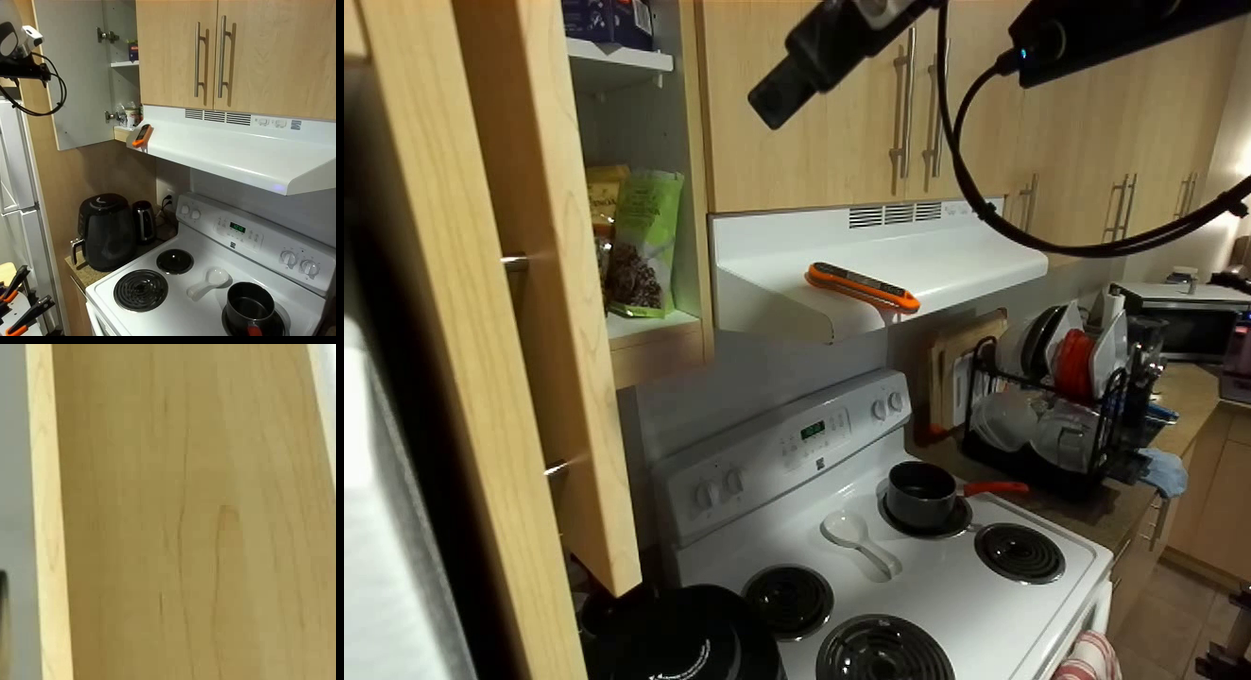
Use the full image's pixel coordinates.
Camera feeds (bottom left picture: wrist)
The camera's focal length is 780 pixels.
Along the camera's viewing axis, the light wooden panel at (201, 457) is 30.9 cm out.
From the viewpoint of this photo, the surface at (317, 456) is 29.2 cm away.
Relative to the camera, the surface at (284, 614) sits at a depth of 27.9 cm.
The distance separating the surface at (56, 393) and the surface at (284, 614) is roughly 14.3 cm.
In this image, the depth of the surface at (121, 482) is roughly 31.9 cm.
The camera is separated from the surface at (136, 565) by 30.6 cm.
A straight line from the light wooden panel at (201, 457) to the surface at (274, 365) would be 4.5 cm long.
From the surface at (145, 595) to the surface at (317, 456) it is 8.2 cm.
